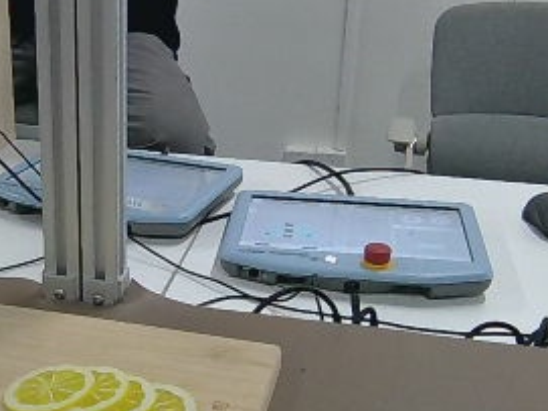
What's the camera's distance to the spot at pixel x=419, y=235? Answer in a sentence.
The distance between the lens and the spot at pixel x=419, y=235 is 112.3 cm.
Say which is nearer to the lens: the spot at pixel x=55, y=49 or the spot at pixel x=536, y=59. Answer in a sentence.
Of the spot at pixel x=55, y=49 and the spot at pixel x=536, y=59, nearest the camera position is the spot at pixel x=55, y=49.
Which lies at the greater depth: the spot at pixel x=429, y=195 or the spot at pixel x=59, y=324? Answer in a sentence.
Between the spot at pixel x=429, y=195 and the spot at pixel x=59, y=324, the greater distance from the camera belongs to the spot at pixel x=429, y=195.
